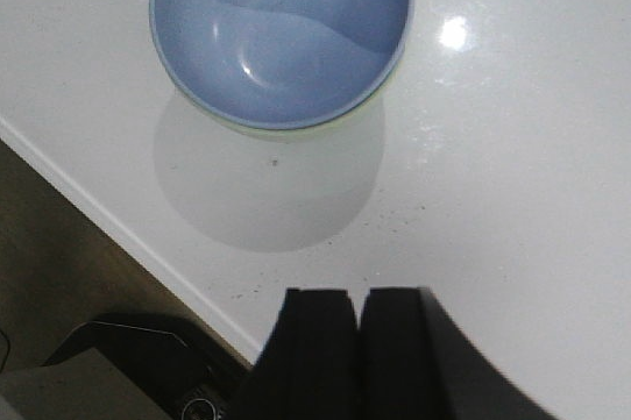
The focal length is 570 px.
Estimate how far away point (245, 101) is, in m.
0.326
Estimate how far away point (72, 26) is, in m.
0.373
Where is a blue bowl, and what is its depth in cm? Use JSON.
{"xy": [279, 9], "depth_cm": 35.3}
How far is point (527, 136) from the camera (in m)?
0.344
